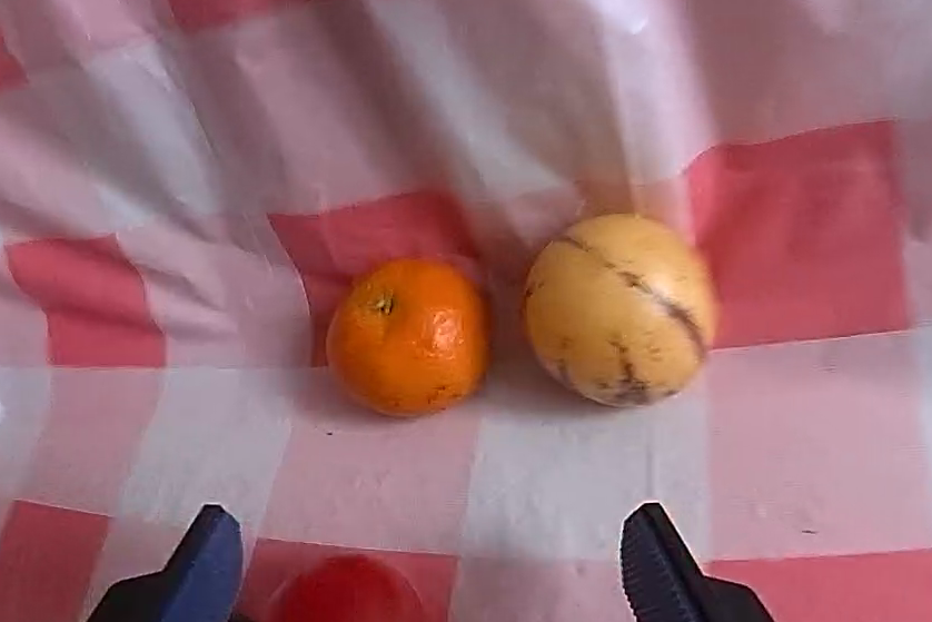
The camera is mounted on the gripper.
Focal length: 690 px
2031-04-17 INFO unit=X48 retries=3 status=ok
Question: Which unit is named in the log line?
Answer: The log line names unit X48.

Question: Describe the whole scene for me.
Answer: An orange citrus fruit and a pale yellow round fruit with dark marks sit side by side on a checked cloth. Two dark gripper fingers reach in from the bottom edge, with part of a round red object between them. The cloth is rumpled toward the back.

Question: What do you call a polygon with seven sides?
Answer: A heptagon

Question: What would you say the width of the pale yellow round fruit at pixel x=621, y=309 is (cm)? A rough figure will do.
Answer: 4 centimeters

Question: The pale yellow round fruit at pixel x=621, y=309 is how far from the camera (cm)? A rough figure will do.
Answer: 14 centimeters

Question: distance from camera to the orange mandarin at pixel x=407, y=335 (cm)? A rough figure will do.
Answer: 16 centimeters

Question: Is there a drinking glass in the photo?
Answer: No, there is no drinking glass in view.

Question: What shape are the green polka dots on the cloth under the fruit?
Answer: No dots; it's checked red, pink and white.

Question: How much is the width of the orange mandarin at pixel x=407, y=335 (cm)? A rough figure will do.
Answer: 4 centimeters

